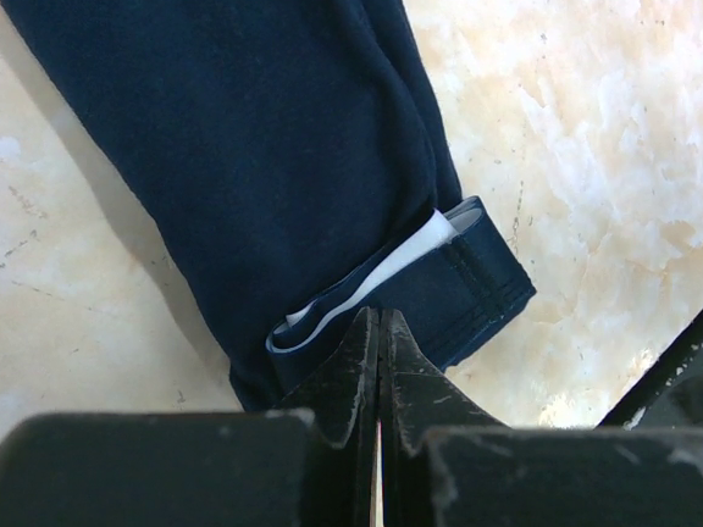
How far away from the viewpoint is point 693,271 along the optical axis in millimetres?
258

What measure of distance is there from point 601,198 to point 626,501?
0.726 feet

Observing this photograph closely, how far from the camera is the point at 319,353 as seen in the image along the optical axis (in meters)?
0.145

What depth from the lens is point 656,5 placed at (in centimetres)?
25.2

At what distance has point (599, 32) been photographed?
0.230m

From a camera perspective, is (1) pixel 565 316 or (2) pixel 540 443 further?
(1) pixel 565 316

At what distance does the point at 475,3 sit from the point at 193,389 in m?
0.168

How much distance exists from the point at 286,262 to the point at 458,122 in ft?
0.289

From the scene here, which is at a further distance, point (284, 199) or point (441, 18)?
point (441, 18)

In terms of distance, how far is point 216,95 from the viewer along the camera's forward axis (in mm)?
140

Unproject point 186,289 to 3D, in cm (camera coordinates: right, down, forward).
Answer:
(-4.4, 0.7, 14.4)

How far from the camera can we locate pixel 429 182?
0.520 feet

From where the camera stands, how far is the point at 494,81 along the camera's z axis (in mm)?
199

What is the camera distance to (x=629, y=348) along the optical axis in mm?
231

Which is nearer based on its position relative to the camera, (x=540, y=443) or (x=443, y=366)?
(x=540, y=443)

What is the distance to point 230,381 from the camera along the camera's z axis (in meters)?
0.148

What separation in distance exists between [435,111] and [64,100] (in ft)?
0.341

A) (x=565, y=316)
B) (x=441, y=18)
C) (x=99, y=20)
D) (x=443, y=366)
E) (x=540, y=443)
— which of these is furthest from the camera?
(x=565, y=316)

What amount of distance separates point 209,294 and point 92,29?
0.070m

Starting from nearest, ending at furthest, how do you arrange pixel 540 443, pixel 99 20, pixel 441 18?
pixel 540 443, pixel 99 20, pixel 441 18

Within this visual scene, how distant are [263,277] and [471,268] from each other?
6.2cm

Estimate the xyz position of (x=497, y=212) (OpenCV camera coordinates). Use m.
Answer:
(0.055, -0.019, 0.197)

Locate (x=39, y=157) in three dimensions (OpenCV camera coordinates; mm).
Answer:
(-75, -25, 129)
